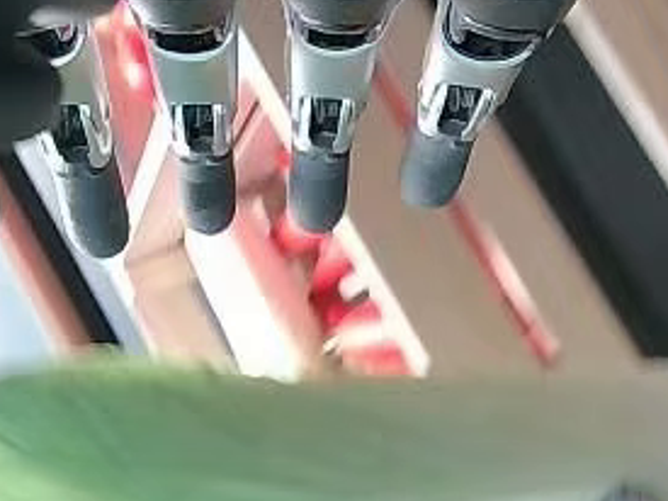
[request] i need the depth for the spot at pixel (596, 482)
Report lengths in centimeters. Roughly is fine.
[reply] It's about 17 centimeters away.
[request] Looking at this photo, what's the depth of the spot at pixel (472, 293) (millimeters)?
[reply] Its depth is about 416 millimeters.
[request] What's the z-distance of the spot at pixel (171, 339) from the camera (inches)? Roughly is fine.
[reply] The depth is 27 inches.
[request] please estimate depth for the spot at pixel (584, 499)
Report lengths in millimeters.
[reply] 164 millimeters from the camera.
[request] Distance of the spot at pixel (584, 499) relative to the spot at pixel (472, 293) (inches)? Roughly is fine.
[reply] Somewhere around 10 inches.
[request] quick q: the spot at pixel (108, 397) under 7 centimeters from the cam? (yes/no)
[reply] no
